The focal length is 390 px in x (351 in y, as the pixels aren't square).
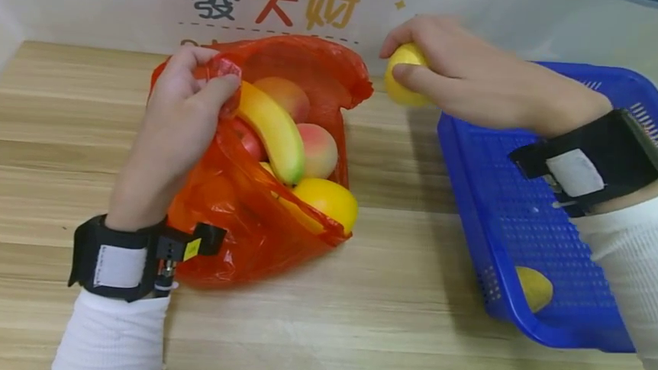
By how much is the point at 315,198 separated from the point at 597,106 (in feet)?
0.77

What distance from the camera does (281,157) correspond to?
385 millimetres

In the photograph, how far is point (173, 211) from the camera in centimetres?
35.5

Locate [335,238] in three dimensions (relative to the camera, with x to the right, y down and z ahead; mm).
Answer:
(6, 58, 390)

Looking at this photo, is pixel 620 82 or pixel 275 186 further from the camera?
pixel 620 82

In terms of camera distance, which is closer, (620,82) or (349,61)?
(349,61)

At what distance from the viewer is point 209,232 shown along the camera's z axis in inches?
12.44

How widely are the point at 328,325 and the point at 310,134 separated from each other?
224mm

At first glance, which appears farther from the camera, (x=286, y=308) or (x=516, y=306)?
(x=286, y=308)

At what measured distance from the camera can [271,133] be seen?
393 mm

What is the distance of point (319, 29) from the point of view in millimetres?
510

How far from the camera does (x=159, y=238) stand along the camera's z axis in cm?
27.0

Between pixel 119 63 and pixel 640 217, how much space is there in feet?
1.95

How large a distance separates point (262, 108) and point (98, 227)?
21.2 centimetres

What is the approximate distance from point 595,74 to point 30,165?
69.4 cm

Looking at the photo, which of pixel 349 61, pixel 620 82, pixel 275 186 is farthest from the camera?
pixel 620 82

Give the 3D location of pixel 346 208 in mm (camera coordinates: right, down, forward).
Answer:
(17, 27, 415)

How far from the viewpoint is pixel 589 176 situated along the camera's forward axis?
0.26 metres

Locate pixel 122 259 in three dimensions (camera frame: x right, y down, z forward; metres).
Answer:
(-0.136, 0.055, 0.248)

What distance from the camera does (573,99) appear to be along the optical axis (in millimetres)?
266

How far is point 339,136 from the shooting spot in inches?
20.37

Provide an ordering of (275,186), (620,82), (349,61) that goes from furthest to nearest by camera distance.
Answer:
1. (620,82)
2. (349,61)
3. (275,186)

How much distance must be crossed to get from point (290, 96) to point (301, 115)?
0.03 meters
